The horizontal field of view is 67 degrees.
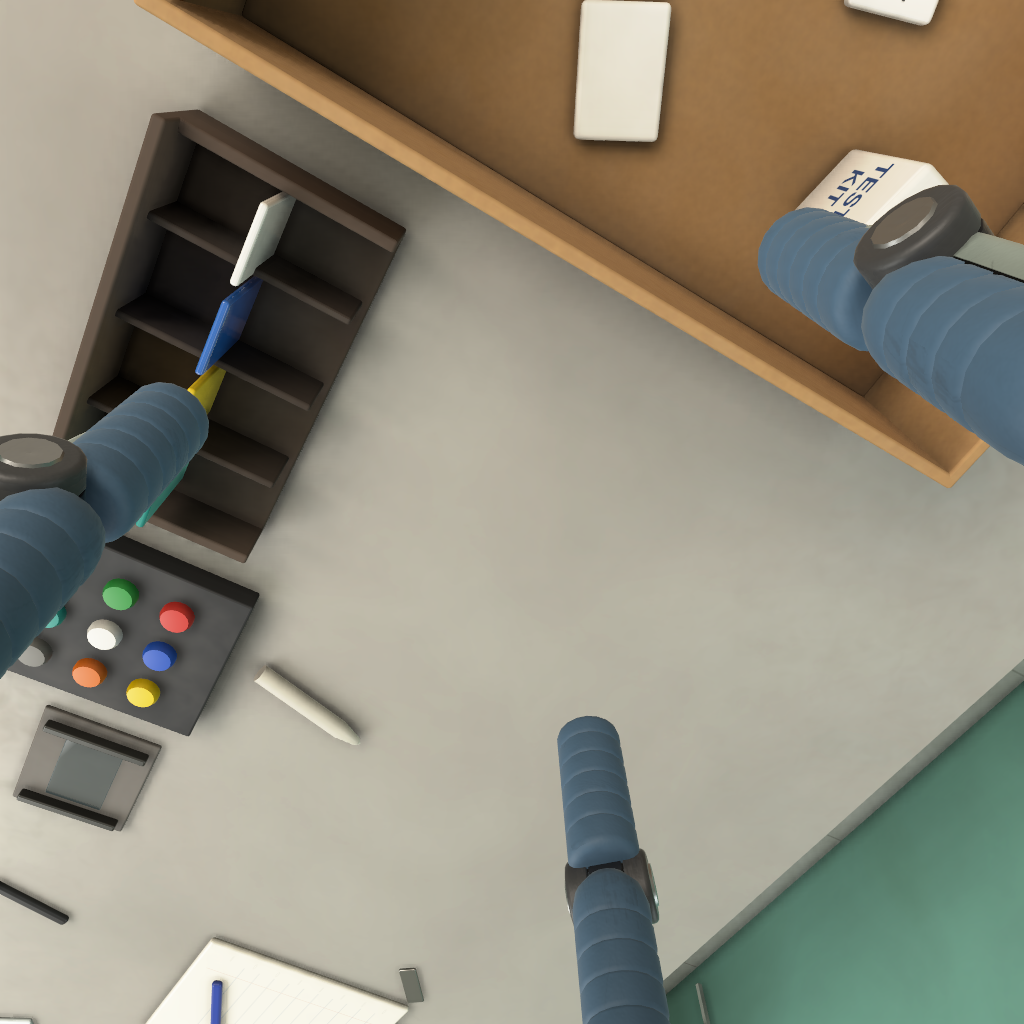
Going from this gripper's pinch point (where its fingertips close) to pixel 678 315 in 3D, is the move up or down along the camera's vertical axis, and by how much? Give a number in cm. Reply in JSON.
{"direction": "up", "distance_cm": 9.8}

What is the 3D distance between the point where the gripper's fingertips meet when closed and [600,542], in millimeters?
458

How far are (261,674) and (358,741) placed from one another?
0.363 ft

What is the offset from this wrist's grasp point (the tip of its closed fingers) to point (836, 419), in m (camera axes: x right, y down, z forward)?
(0.178, -0.048, 0.263)

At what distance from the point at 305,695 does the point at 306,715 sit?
1.8 cm

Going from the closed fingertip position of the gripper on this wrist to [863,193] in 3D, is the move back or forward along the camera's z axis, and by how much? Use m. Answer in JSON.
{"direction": "forward", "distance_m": 0.259}

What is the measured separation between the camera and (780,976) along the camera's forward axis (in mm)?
1912

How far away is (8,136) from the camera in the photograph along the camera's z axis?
47.5 cm

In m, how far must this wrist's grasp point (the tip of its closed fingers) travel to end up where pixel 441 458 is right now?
0.420

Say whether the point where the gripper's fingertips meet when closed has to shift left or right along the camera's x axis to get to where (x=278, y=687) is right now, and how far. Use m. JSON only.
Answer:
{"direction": "left", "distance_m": 0.202}

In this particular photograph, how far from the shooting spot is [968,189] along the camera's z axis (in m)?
0.487

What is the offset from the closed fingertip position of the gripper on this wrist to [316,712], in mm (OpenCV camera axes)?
(-173, 179, 517)

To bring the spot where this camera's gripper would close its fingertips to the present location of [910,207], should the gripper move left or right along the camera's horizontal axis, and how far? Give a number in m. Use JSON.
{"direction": "right", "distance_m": 0.051}

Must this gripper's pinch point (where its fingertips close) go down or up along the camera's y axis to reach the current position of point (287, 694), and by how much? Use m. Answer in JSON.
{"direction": "down", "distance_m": 0.161}

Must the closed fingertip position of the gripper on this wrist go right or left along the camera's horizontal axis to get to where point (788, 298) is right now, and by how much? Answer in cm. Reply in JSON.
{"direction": "right", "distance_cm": 4.5}

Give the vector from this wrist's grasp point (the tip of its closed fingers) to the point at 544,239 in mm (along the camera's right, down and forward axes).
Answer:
(15, -130, 215)

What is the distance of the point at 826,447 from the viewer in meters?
0.580

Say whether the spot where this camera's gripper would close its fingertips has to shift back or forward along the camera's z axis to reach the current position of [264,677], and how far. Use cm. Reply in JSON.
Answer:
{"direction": "forward", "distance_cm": 49.6}

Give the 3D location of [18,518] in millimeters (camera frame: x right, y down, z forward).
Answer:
(-67, 1, 105)

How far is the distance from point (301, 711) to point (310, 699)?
12mm
